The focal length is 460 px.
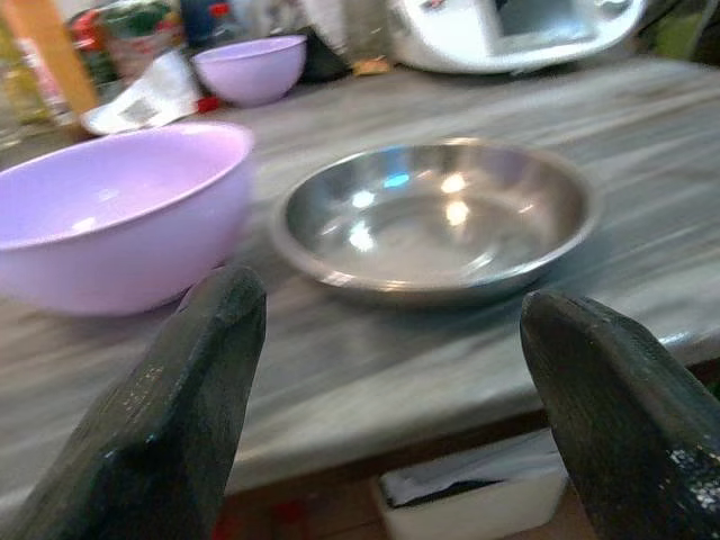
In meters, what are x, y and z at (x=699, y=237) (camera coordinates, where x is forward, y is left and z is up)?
(0.230, -0.171, 0.015)

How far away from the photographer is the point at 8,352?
0.747 feet

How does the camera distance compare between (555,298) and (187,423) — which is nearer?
(187,423)

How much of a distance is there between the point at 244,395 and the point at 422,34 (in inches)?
19.97

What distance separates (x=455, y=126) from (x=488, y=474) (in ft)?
1.704

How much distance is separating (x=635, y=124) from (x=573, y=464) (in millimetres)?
373

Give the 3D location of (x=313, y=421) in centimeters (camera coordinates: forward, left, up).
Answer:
(17.1, 1.8, -5.8)

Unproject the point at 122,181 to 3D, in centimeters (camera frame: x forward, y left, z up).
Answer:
(28.1, 14.8, 5.3)

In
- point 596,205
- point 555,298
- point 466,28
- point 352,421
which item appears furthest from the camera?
point 466,28

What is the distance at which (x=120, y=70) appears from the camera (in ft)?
1.916

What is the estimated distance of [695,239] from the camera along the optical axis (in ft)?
0.753

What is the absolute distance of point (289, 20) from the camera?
26.06 inches

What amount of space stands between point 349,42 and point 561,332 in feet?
2.294

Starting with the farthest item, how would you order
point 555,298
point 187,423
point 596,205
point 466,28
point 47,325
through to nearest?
1. point 466,28
2. point 47,325
3. point 596,205
4. point 555,298
5. point 187,423

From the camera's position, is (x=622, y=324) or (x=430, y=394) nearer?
(x=622, y=324)

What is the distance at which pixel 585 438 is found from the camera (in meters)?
0.077

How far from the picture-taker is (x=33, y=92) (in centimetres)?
58.7

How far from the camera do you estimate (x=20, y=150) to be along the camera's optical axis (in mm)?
559

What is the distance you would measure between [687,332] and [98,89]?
659 mm

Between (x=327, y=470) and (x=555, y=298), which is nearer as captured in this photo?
(x=555, y=298)

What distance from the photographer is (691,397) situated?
62 millimetres

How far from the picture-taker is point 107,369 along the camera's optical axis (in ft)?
0.682

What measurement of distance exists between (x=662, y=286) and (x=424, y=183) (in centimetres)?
13.7
